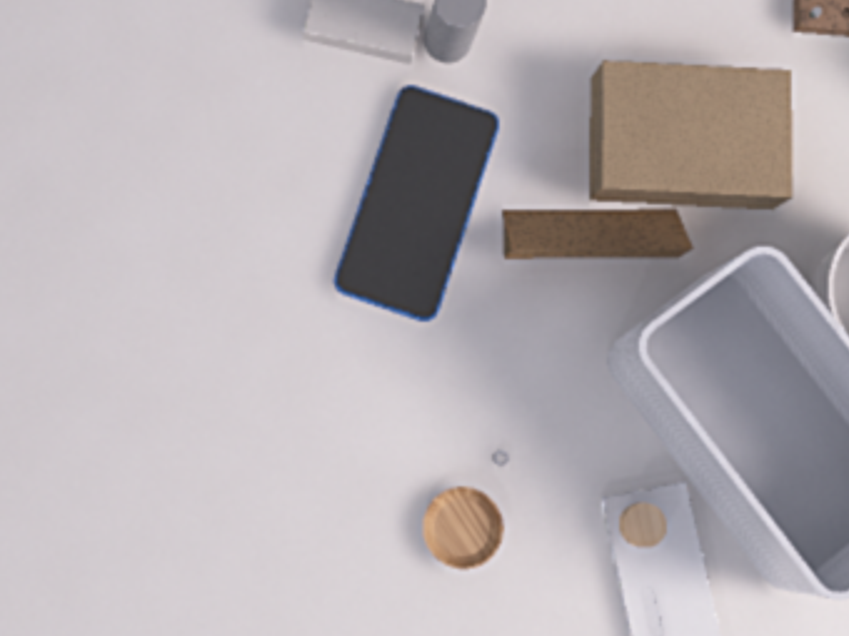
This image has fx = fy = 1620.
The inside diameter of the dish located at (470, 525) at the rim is 50 millimetres.
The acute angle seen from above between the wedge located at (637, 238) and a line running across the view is 1°.
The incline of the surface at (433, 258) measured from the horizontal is 0°.
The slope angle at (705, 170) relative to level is 0°.
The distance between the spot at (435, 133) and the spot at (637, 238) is 154 millimetres.
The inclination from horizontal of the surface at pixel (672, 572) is 0°.
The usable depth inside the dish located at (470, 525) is 8 millimetres.
